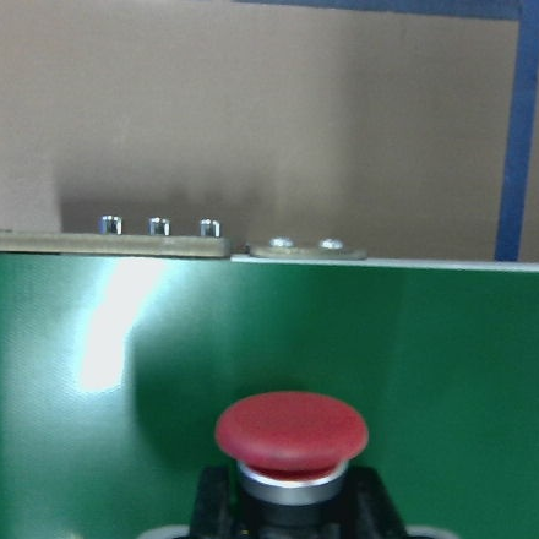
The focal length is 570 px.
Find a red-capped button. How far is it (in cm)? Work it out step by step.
Position in the image: (292, 435)
Edges: (216, 431), (366, 439)
Span in the image = sqrt((366 - 216)**2 + (439 - 431)**2) = 150 px
True span ~ 3.9 cm
Distance from the camera = focal length * true span / span in the image = 570 * 3.9 / 150 = 14.8 cm
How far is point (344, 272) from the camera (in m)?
0.163
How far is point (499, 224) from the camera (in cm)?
23.1
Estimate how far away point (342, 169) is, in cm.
22.6
